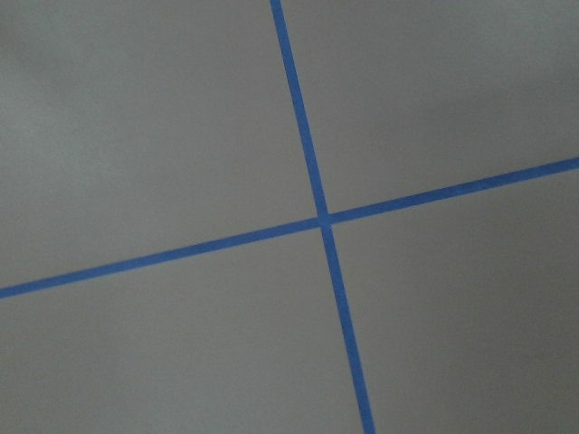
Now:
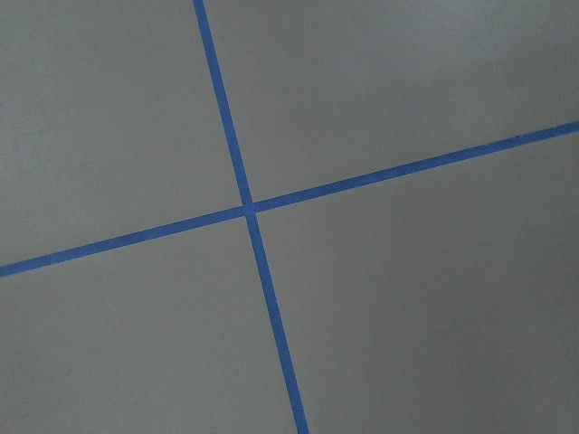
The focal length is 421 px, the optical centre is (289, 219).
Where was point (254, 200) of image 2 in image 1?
[330, 211]
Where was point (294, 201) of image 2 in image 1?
[372, 213]
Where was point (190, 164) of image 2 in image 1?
[265, 172]
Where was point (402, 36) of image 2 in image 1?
[494, 36]
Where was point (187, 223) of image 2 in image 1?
[261, 234]
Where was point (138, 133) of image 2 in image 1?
[214, 141]
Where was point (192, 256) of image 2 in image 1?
[265, 267]
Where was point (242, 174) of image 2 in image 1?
[317, 183]
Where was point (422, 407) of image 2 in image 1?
out of view
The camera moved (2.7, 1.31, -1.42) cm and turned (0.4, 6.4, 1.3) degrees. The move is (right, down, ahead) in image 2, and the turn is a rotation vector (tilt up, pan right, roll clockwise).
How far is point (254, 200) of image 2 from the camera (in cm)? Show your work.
Match in image 1: (330, 211)
Lens distortion: small
Corrected for the turn = (330, 211) rotated by (-0.4, -6.4, -1.3) degrees = (283, 214)
Parallax in x = 283 - 254 = 29 px
Pixels from centre = 283 - 289 = -6 px
Depth = (focal length · move right - pixels from centre · move ahead) / parallax = (421 · 2.7 - (-6) · (-1.42)) / 29 = (1136.7 - 8.52) / 29 = 1128.18 / 29 = 38.9 cm
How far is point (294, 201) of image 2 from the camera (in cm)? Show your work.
Match in image 1: (372, 213)
Lens distortion: small
Corrected for the turn = (372, 213) rotated by (-0.4, -6.4, -1.3) degrees = (324, 215)
Parallax in x = 324 - 294 = 30 px
Pixels from centre = 324 - 289 = 35 px
Depth = (focal length · move right - pixels from centre · move ahead) / parallax = (421 · 2.7 - 35 · (-1.42)) / 30 = (1136.7 - (-49.7)) / 30 = 1186.4 / 30 = 39.5 cm
